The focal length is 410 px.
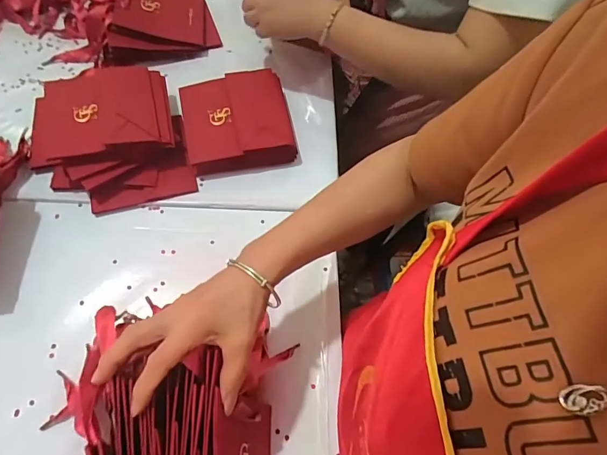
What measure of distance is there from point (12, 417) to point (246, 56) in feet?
1.976

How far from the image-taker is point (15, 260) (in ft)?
1.576

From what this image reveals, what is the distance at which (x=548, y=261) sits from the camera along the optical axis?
0.572ft

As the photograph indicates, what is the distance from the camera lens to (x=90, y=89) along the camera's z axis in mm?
532

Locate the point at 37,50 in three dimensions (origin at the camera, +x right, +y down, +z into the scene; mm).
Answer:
(-440, -293, 633)

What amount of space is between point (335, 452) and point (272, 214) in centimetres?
28.4

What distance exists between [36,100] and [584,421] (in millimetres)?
703

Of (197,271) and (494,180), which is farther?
(197,271)

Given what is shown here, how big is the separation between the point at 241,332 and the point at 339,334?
0.613 feet

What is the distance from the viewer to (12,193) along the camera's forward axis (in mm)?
514

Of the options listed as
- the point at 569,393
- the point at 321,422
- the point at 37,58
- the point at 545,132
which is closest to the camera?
the point at 569,393

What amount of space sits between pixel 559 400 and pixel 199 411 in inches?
9.18

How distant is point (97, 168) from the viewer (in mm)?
498

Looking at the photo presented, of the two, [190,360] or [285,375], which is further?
[285,375]

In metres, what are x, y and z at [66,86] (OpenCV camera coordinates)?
(-0.333, -0.198, 0.540)

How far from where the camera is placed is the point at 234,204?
54.2cm

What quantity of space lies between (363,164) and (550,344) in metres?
0.252

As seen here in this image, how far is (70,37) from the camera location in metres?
0.650

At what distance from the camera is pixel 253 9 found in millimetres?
563

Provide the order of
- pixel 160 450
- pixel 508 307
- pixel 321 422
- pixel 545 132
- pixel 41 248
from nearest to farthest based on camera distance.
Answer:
pixel 508 307, pixel 545 132, pixel 160 450, pixel 321 422, pixel 41 248

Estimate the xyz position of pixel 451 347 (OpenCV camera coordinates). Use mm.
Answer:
(67, 55, 195)

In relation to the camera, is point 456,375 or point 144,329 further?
point 144,329

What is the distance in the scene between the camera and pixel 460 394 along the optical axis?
188 mm
